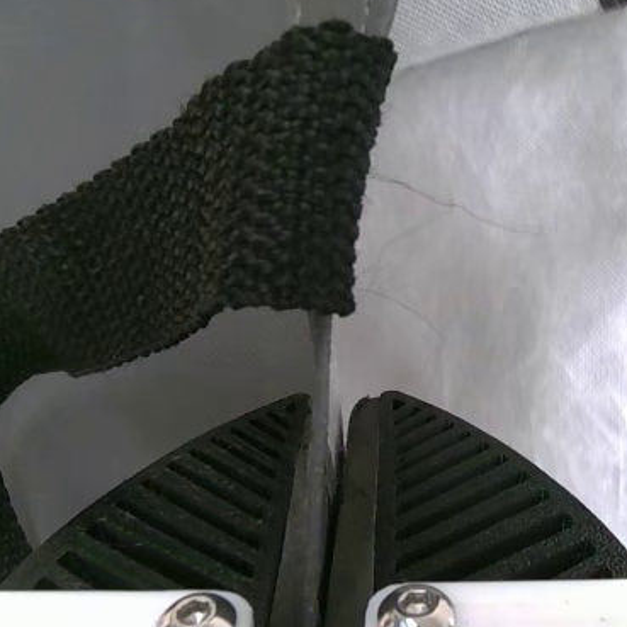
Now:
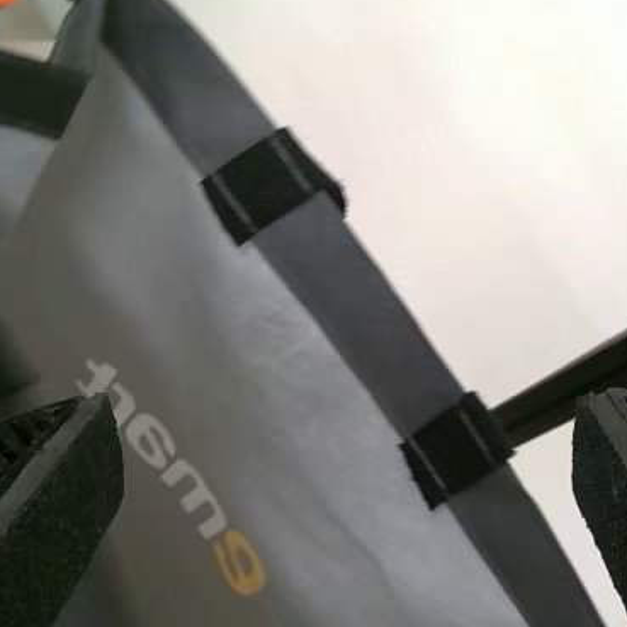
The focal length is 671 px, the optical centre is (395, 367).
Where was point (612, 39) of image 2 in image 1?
out of view
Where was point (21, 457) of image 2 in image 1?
on the gripper
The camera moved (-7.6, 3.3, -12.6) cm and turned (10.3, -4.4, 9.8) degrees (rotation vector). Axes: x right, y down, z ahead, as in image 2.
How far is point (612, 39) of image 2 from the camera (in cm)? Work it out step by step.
Same point in image 1: out of view, so can't triangulate
Depth by eye ≈ 46.1 cm
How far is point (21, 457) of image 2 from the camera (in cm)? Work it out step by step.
Same point in image 1: it moves with the camera, so can't triangulate
Depth by eye ≈ 9.3 cm
